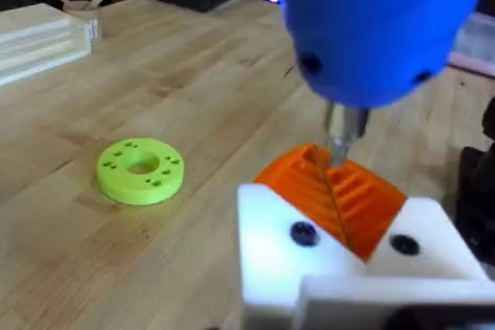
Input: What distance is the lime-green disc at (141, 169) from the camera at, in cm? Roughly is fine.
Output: About 42 centimeters.
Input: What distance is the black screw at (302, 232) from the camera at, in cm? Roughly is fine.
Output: About 11 centimeters.
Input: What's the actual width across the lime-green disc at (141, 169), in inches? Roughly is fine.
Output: Somewhere near 3 inches.
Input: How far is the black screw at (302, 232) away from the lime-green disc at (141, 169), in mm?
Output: That's roughly 324 millimeters.
